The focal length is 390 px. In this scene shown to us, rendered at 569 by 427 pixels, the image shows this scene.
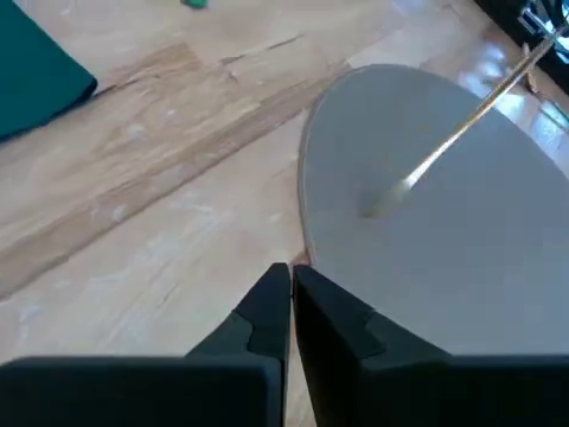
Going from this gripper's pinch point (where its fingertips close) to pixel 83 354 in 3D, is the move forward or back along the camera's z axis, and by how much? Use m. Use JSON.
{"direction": "forward", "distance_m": 0.049}

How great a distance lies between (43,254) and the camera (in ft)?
0.547

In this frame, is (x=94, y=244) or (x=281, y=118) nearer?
(x=94, y=244)

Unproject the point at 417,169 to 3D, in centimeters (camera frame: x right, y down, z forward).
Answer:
(10.8, -3.6, 32.1)

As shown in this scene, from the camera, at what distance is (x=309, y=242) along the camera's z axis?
0.783 feet

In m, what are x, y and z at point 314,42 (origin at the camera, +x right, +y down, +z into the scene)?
(0.026, -0.150, 0.339)

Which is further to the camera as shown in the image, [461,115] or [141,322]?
[461,115]

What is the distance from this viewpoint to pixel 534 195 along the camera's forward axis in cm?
40.0

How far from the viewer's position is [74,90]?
20.5cm

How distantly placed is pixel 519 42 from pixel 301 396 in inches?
24.16

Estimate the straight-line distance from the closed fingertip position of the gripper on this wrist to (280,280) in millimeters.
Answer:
19

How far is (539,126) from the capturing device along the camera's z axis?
48.6cm

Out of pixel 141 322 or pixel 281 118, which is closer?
pixel 141 322

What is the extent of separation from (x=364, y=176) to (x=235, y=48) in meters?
0.136

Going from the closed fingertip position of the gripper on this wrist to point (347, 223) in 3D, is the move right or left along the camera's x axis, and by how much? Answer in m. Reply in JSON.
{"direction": "right", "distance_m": 0.038}

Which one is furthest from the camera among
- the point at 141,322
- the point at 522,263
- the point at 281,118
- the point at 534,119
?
the point at 534,119

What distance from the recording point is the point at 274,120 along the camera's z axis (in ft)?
0.897

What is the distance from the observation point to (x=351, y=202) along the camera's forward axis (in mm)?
270

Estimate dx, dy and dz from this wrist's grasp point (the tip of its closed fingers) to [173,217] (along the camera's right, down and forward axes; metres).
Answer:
(-0.064, -0.018, 0.096)

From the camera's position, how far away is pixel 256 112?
0.882ft

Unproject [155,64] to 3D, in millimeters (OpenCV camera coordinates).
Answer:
(-84, -97, 244)

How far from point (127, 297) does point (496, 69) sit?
1.711ft

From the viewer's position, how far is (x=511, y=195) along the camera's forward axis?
0.378 m

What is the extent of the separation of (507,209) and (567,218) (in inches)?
3.92

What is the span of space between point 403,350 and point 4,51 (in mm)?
242

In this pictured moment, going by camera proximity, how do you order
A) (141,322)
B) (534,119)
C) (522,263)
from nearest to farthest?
(141,322), (522,263), (534,119)

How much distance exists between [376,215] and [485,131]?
0.216m
